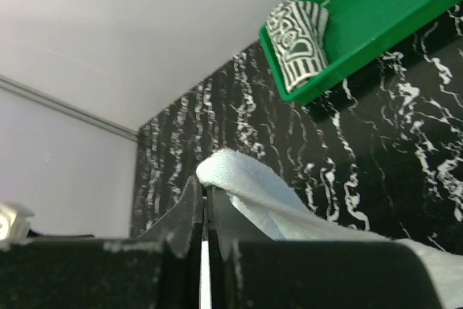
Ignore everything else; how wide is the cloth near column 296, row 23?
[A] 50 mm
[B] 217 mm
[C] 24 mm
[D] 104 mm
[D] 104 mm
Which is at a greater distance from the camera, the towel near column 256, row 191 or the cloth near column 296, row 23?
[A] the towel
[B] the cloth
[B] the cloth
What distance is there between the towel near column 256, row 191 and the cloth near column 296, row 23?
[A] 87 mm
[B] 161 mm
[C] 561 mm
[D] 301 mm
[C] 561 mm
